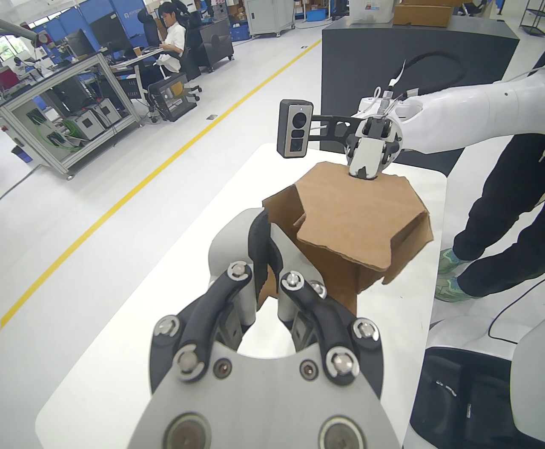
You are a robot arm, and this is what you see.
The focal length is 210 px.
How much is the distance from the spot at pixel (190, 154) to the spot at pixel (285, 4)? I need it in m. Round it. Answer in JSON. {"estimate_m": 5.1}
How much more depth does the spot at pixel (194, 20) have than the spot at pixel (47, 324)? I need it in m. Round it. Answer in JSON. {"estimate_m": 2.0}
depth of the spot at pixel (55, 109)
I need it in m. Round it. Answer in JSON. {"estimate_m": 2.2}
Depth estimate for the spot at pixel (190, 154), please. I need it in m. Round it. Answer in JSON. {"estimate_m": 2.1}
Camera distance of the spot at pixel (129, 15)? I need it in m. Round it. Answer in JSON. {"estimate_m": 4.7}
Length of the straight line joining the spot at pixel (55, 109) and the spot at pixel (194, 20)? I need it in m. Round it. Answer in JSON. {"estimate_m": 2.7}
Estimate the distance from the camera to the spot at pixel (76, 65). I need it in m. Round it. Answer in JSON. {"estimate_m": 1.9}
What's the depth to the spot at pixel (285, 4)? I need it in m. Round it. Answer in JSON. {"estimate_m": 4.4}
